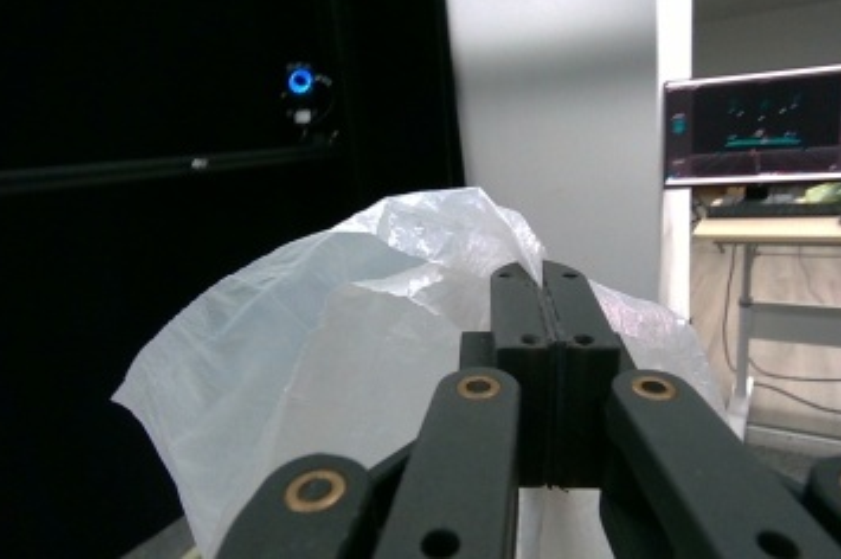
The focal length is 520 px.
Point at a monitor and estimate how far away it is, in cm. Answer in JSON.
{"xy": [768, 126], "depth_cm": 163.7}
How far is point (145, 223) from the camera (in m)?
1.250
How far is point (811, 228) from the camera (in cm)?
140.2
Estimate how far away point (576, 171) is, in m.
1.867
